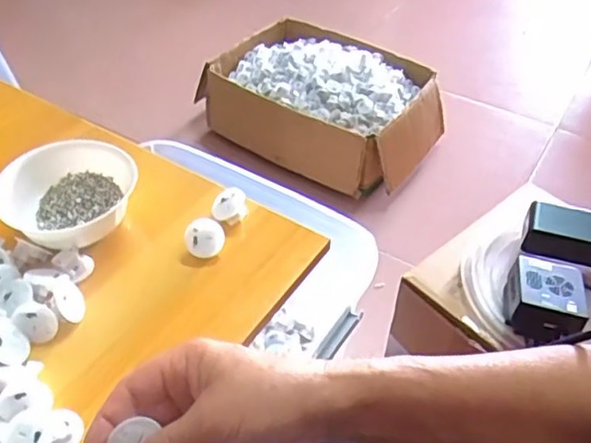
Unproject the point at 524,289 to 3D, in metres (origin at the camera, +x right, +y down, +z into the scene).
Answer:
(0.242, 0.072, 0.665)

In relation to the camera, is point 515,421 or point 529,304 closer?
point 515,421

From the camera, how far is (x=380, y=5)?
1.754 metres

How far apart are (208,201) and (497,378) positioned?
0.321 m

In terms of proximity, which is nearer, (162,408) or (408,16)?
(162,408)

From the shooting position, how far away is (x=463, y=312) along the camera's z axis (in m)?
0.722

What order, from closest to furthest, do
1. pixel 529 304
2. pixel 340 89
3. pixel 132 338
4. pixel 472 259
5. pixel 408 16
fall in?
pixel 132 338, pixel 529 304, pixel 472 259, pixel 340 89, pixel 408 16

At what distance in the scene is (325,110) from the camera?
1.208m

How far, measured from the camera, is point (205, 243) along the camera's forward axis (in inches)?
20.93

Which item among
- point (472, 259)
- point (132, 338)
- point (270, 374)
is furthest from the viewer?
point (472, 259)

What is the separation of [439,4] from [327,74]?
2.694 ft

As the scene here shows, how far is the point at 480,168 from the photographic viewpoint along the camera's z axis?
53.66 inches

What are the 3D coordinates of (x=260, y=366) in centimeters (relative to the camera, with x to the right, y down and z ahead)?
(-2.0, 8.4, 36.6)

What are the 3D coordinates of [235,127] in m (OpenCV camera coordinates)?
(-0.122, -0.193, 1.281)

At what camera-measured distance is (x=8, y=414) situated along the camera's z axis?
1.379ft

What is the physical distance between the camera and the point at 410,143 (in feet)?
4.041

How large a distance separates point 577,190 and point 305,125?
570 mm

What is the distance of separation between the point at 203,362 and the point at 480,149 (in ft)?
3.635

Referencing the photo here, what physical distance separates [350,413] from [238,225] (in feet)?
0.796

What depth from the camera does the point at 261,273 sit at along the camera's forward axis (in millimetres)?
535

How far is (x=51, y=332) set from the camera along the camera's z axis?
47.2 centimetres

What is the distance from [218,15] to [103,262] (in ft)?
4.352
